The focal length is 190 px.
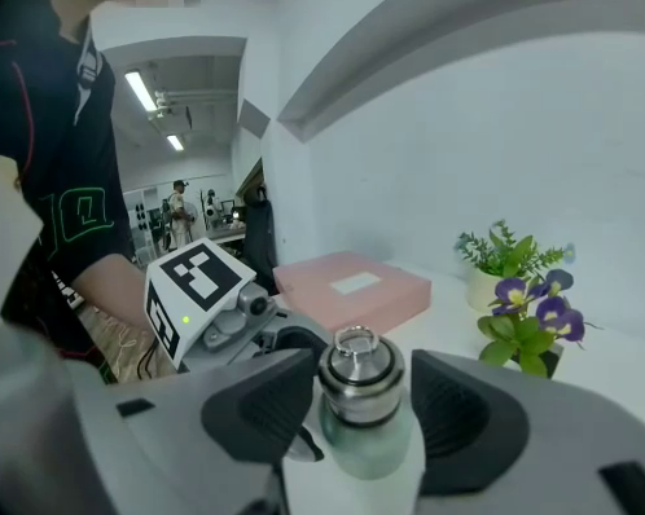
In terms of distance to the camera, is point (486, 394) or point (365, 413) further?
point (365, 413)

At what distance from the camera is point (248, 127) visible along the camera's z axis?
1.258 m

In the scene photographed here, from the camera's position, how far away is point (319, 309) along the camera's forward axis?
30.3 cm

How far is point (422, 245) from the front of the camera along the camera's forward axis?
1.744 ft

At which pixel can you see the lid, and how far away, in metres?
(358, 378), 0.091 metres

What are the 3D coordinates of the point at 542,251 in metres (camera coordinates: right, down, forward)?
(0.431, -0.011, 0.240)

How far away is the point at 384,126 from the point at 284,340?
2.196ft

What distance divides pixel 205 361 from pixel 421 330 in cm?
30.9

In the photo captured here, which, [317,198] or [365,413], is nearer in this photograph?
[365,413]

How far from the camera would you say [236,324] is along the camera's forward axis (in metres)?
0.157

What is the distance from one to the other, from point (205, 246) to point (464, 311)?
42.7cm

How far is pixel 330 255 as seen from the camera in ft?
1.858

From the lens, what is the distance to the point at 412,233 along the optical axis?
0.559 m

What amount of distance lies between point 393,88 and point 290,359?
0.722m

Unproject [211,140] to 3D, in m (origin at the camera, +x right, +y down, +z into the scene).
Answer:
(-2.647, -2.650, 3.957)

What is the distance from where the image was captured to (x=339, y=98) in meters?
0.706

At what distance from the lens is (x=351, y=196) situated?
806 millimetres
